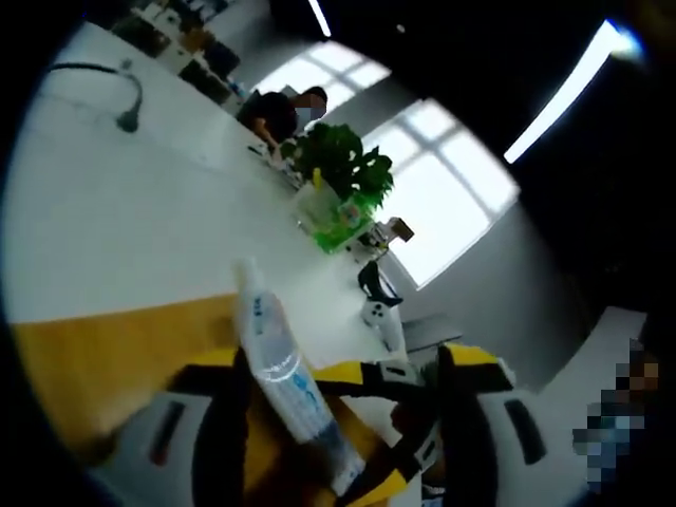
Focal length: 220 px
Question: What's the depth of the person located at x=280, y=111 in this frame (cm)? Use a full sentence.
Answer: The person located at x=280, y=111 is at a depth of 110.2 centimeters.

Question: Answer this for the image: the potted plant located at x=343, y=170 closer to the camera than the surface at x=183, y=252?
Answer: No.

Question: what is distance of the surface at x=319, y=147 to the camera
Measure in cm. Use a full sentence.
Answer: From the look of it, the surface at x=319, y=147 is 70.9 centimeters from the camera.

Question: Please compute the straight-line distance between the person located at x=280, y=111 and the potted plant located at x=343, y=170. Measure in cm. Use a full sentence.
Answer: The Euclidean distance from the person located at x=280, y=111 to the potted plant located at x=343, y=170 measures 77.4 centimeters.

Question: Could you tell me how far apart the surface at x=307, y=217 and the surface at x=367, y=404 really are (cm)? Use a full sentence.
Answer: The real-world distance between the surface at x=307, y=217 and the surface at x=367, y=404 is approximately 47.9 centimeters.

Question: what is distance of the surface at x=450, y=167 to the camera
Measure in cm. Use a full sentence.
Answer: The camera is separated from the surface at x=450, y=167 by 220.2 centimeters.

Question: What's the range from the camera to the surface at x=307, y=217 (cm)? Use a full sentence.
Answer: Relative to the camera, the surface at x=307, y=217 sits at a depth of 59.4 centimeters.

Question: Say the depth of the surface at x=167, y=157. Measure in cm. Use a full sentence.
Answer: In this image, the depth of the surface at x=167, y=157 is roughly 20.2 centimeters.

